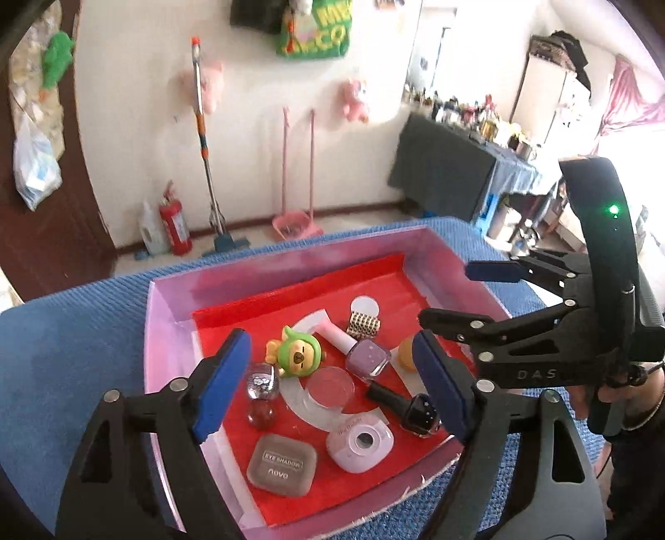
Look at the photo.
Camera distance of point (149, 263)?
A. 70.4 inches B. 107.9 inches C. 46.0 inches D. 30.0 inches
C

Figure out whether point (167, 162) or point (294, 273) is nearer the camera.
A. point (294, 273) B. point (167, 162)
A

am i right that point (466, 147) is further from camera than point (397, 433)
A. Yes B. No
A

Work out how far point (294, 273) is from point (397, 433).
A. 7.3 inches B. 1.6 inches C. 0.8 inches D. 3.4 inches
A

